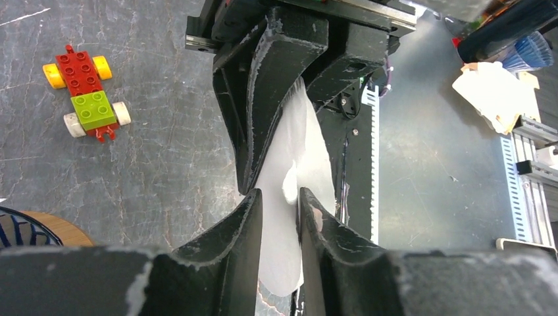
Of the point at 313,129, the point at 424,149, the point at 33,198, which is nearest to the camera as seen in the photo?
the point at 313,129

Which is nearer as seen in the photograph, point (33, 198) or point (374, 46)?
point (374, 46)

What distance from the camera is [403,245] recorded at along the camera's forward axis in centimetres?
45.4

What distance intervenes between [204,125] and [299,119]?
0.919ft

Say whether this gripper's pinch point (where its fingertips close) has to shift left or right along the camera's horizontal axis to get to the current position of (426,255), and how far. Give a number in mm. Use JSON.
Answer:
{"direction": "right", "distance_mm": 19}

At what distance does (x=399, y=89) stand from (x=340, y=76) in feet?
1.609

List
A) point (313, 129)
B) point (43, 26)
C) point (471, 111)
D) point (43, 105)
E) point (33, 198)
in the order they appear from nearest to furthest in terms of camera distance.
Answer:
point (313, 129) → point (33, 198) → point (43, 105) → point (43, 26) → point (471, 111)

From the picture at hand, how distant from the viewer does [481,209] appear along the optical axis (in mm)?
546

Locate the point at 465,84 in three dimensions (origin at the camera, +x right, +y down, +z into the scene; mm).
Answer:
(384, -157, 595)

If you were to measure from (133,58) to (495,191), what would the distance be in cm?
69.8

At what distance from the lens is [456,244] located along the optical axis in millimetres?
497

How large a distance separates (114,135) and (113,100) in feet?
0.180

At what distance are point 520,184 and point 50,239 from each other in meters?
0.795

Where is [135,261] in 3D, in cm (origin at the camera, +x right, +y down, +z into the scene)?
(-1.7, 1.2, 3.3)

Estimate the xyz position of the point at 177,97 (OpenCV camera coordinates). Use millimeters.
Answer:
(-143, -83, 385)

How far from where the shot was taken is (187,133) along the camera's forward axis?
0.376 meters

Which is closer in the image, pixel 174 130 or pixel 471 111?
pixel 174 130

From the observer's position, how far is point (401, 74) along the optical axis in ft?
1.874

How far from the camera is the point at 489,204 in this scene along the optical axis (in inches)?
22.10

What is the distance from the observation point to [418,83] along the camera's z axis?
0.582m

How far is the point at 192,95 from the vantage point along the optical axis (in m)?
0.393

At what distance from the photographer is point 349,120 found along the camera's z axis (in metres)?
0.483

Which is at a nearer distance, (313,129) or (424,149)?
(313,129)

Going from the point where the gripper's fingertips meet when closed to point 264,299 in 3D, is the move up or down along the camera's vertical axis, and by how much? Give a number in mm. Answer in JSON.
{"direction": "down", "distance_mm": 158}

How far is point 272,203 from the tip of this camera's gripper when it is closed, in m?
0.007

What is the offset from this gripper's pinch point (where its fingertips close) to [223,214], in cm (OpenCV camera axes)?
(-7.5, 5.3, 21.5)

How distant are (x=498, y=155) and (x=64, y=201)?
77.4cm
